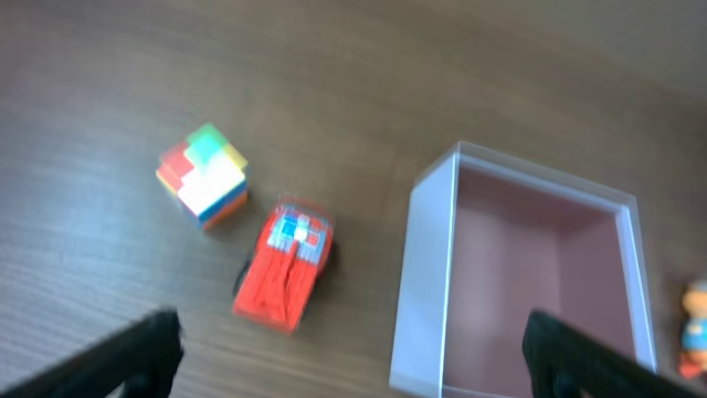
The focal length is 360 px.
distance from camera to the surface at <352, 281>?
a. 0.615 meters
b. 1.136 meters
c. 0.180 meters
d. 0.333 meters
d. 0.333 meters
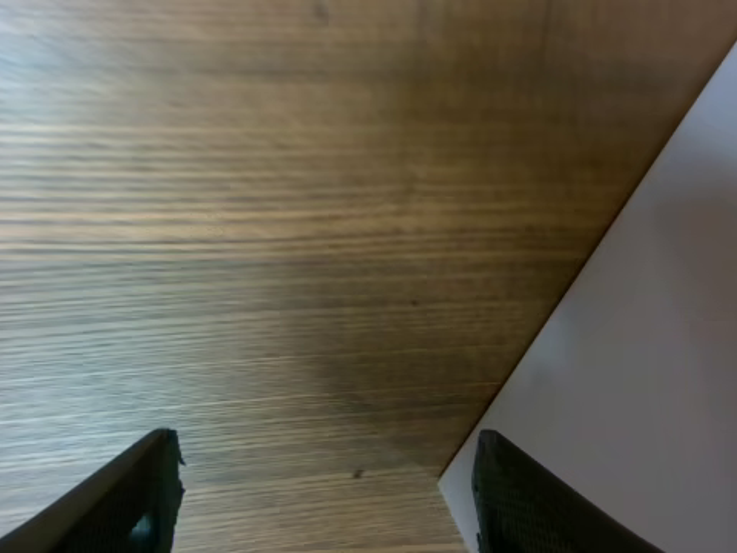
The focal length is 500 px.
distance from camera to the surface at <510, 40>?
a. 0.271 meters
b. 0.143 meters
b. 0.143 meters
